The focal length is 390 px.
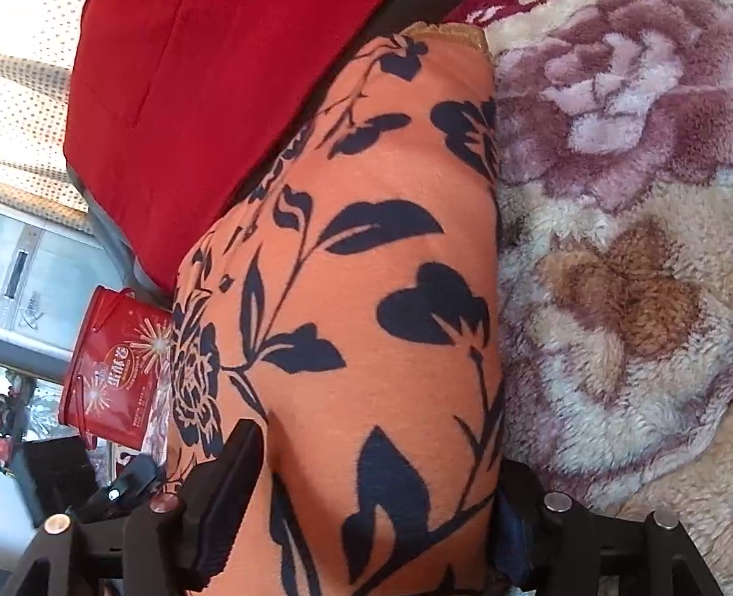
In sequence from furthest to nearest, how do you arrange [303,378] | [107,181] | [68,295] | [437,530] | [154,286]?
1. [68,295]
2. [154,286]
3. [107,181]
4. [303,378]
5. [437,530]

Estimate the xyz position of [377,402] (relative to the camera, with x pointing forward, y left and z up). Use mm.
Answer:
(86, -3, -24)

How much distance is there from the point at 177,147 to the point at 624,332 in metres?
0.619

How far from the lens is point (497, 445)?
8.8 centimetres

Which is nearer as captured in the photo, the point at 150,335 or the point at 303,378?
the point at 303,378

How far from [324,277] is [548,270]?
0.070m

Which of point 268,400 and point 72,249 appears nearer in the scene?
point 268,400

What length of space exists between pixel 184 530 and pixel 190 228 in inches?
25.87

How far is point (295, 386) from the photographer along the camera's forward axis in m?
0.099

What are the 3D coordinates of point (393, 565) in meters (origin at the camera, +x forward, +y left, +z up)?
(0.072, -0.006, -0.059)

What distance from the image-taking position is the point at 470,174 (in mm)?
111

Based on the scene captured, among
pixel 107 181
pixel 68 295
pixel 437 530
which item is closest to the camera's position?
pixel 437 530

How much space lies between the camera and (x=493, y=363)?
95mm

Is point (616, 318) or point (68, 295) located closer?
point (616, 318)

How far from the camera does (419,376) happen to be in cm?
8.7

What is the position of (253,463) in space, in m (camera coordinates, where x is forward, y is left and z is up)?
(0.095, 0.030, -0.045)

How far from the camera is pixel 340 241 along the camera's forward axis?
107 millimetres

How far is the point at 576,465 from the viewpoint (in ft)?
0.280

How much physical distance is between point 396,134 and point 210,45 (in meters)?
0.430

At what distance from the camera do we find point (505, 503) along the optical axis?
0.076 metres

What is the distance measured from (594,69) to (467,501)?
0.169 metres

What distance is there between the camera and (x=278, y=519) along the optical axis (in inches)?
3.59

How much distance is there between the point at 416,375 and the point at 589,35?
0.178 meters
